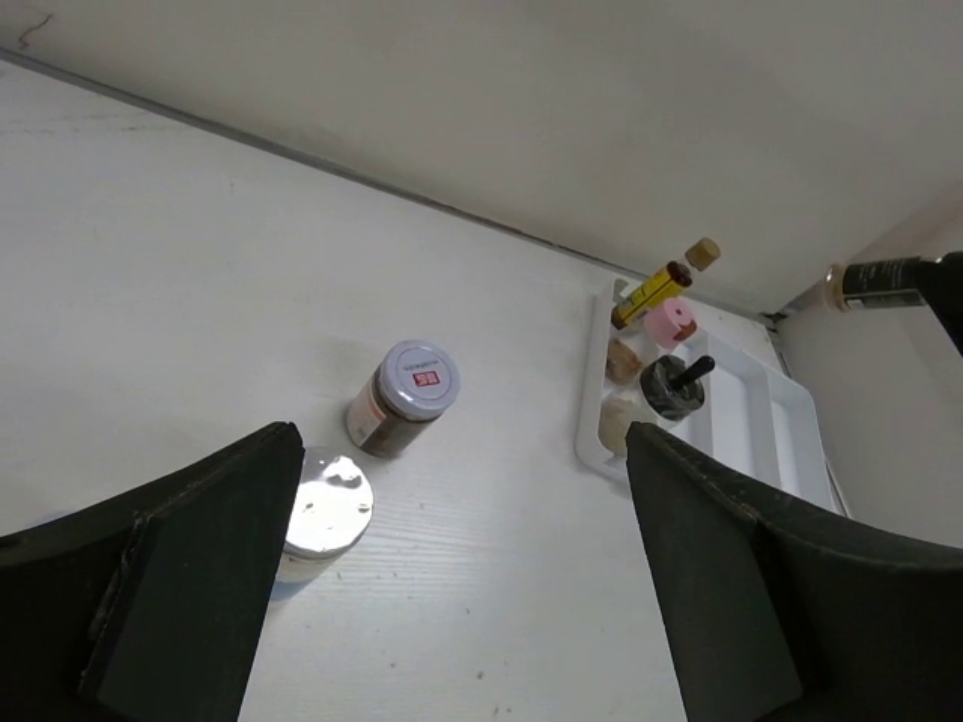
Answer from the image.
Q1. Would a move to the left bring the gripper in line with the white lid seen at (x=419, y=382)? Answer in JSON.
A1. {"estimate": true}

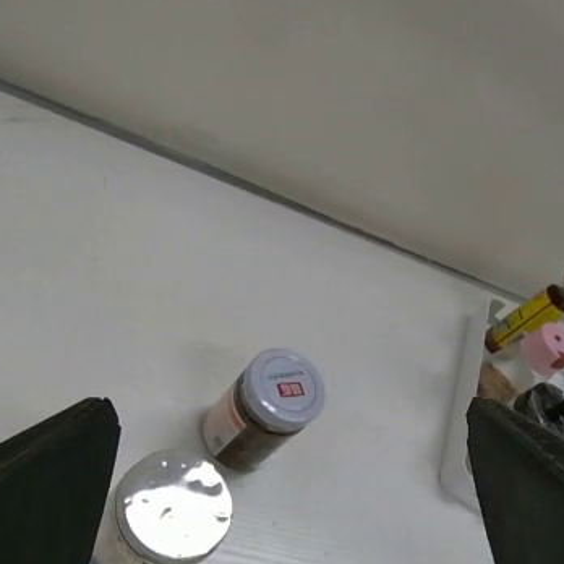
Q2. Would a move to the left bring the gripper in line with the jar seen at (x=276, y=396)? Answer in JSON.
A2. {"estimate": true}

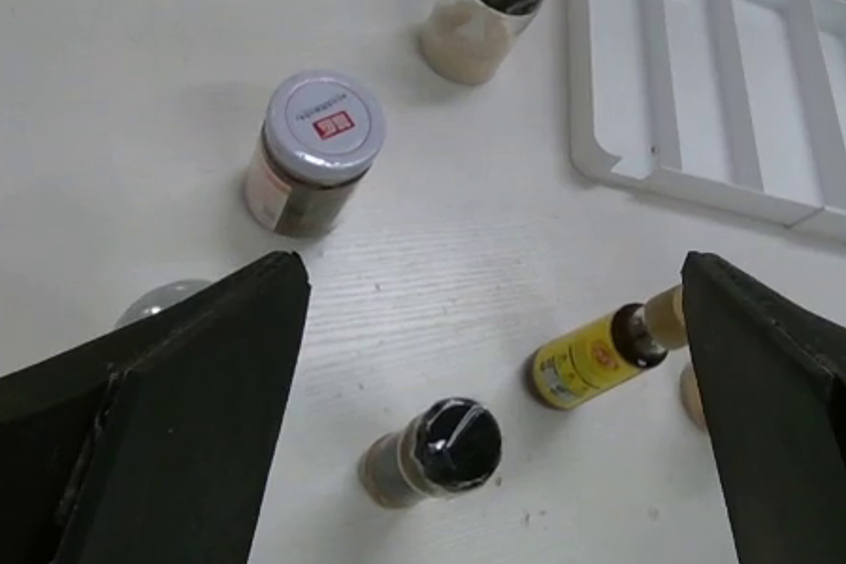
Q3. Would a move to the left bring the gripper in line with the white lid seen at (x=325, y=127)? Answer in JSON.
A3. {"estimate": true}

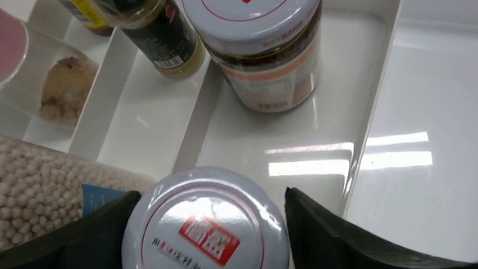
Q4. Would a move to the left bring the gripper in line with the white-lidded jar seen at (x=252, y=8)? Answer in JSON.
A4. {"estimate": false}

